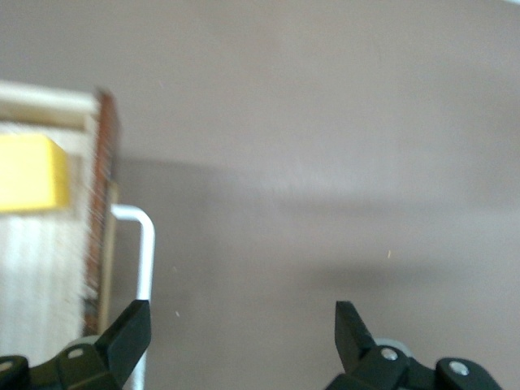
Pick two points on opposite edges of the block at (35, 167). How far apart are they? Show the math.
True span ≈ 6.7 cm
Opposite edges: (35, 133), (35, 211)
Apparent span = 211 - 133 = 78 px
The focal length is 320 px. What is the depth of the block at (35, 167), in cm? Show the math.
Depth = focal length × true span / apparent span = 320 × 6.7 / 78 = 27.5 cm
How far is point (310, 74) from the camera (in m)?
0.467
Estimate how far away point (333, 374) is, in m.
0.437
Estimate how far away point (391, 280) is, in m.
0.474
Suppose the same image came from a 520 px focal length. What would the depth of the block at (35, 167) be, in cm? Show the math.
Depth = focal length × true span / apparent span = 520 × 6.7 / 78 = 44.7 cm
